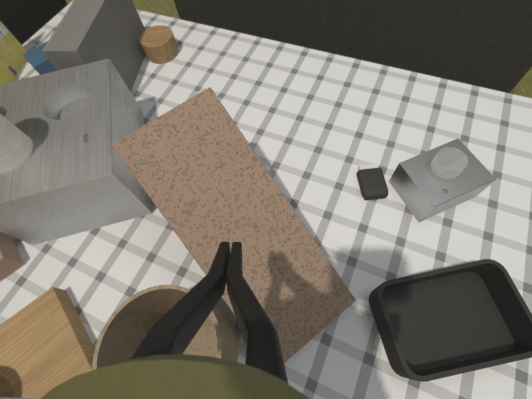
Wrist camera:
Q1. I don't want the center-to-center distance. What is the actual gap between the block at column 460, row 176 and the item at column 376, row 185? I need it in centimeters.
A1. 0.6 centimetres

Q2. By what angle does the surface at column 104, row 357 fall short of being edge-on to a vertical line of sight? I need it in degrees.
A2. 0°

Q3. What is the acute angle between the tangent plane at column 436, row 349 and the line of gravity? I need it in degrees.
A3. 90°

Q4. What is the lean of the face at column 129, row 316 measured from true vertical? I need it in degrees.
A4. 0°

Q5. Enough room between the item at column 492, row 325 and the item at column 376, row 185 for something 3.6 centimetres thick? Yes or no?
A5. yes

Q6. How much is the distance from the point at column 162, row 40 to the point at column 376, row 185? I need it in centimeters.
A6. 32.4 centimetres

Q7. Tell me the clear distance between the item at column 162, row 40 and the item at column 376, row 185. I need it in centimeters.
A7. 28.9 centimetres

